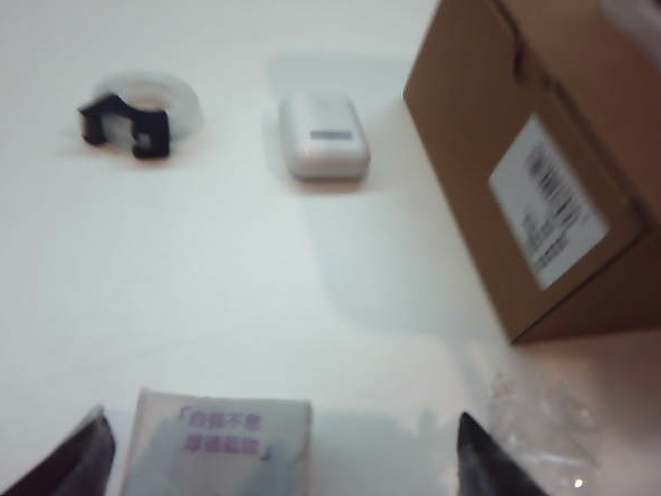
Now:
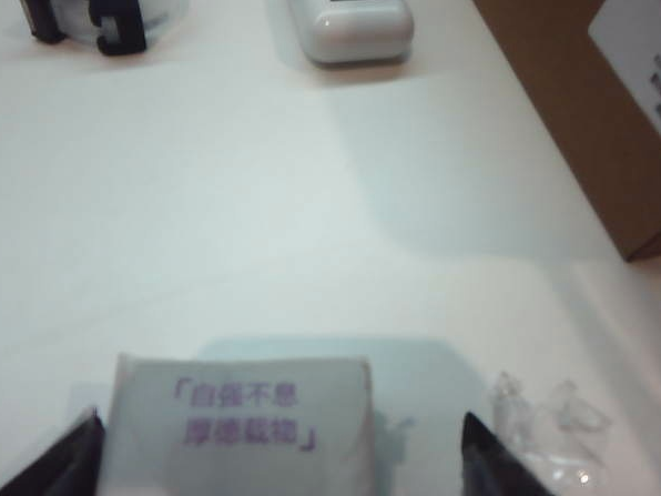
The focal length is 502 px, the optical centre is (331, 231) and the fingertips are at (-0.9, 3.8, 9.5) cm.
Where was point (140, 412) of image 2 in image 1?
[155, 428]
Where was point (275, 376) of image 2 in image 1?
[247, 410]
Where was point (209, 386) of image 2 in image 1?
[201, 413]
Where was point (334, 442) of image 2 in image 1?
[282, 456]
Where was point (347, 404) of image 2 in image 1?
[293, 432]
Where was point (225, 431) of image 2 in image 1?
[211, 443]
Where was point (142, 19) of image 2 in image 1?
[169, 135]
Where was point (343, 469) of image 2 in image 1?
[287, 474]
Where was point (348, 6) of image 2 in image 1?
[323, 140]
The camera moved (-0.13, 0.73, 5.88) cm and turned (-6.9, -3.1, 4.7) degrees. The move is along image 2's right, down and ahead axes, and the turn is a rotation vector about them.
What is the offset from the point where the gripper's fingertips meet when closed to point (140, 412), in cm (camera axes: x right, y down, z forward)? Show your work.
Match in image 1: (155, 428)
Lens distortion: small
With the camera's turn undone = (155, 428) rotated by (6.9, 3.1, -4.7) degrees = (205, 370)
Disparity in x = 205 - 140 = 65 px
Pixels from centre = 205 - 331 = -126 px
Depth = (focal length * move right - pixels from centre * move ahead) / disparity = (502 * (-0.13) - (-126) * 5.88) / 65 = (-65.26 - (-740.88)) / 65 = 675.62 / 65 = 10.4 cm
Right of the camera = (x - centre x) * depth / focal length = (140 - 331) * 10.4 / 502 = -4.0 cm
Down from the camera = (y - centre y) * depth / focal length = (412 - 231) * 10.4 / 502 = 3.7 cm
From the fingertips = (right, down, depth) - fingertips = (-4.0, 3.7, 10.4) - (-0.9, 3.8, 9.5) = (-3.1, -0.1, 0.9) cm
Would the fingertips close on that exact spot? maybe
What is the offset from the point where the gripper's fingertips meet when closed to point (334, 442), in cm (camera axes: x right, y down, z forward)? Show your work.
Match in image 1: (282, 456)
Lens distortion: small
With the camera's turn undone = (282, 456) rotated by (6.9, 3.1, -4.7) degrees = (326, 388)
Disparity in y = 388 - 442 = -54 px
Pixels from centre = 388 - 231 = 157 px
Depth = (focal length * move down - pixels from centre * move ahead) / disparity = (502 * 0.73 - 157 * 5.88) / (-54) = (366.46 - 923.16) / (-54) = -556.7 / (-54) = 10.3 cm
Right of the camera = (x - centre x) * depth / focal length = (334 - 331) * 10.3 / 502 = 0.1 cm
Down from the camera = (y - centre y) * depth / focal length = (442 - 231) * 10.3 / 502 = 4.3 cm
From the fingertips = (right, down, depth) - fingertips = (0.1, 4.3, 10.3) - (-0.9, 3.8, 9.5) = (1.0, 0.5, 0.8) cm
Would the fingertips close on that exact spot? yes
